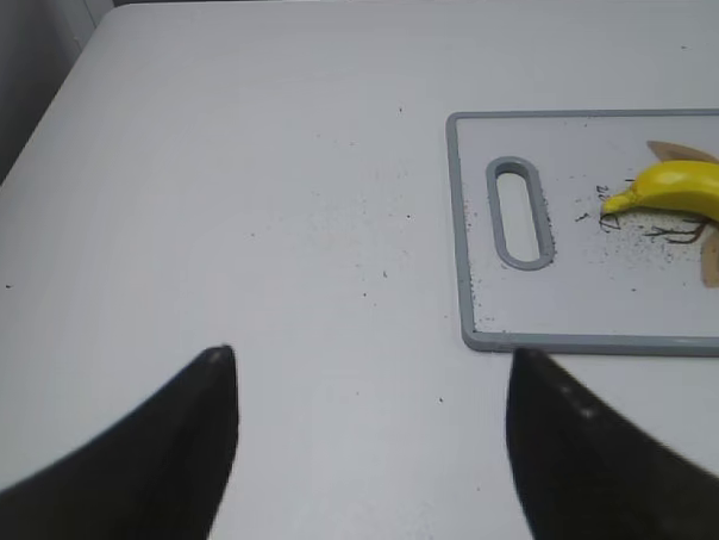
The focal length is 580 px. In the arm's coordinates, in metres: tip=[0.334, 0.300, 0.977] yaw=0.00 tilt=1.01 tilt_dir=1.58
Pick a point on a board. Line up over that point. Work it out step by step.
Board: pixel (571, 340)
Where the gripper would land: below the picture
Offset right in the picture ≈ 0.126 m
Offset up in the picture ≈ 0.124 m
Picture right, in the arm's axes = (cos(yaw), sin(yaw)) = (cos(0.00), sin(0.00)) = (1.000, 0.000)
Picture up, in the arm's axes = (-sin(yaw), cos(yaw)) = (0.000, 1.000)
Move = offset right × picture right + offset up × picture up = 0.126 × (1.000, 0.000) + 0.124 × (0.000, 1.000) = (0.126, 0.124) m
Goal = tip + move = (0.334, 0.300) + (0.126, 0.124) = (0.460, 0.424) m
Distance to move = √(0.126² + 0.124²) = 0.177 m
Lined up already (within 0.02 m)? 0.177 ≥ 0.02, so no
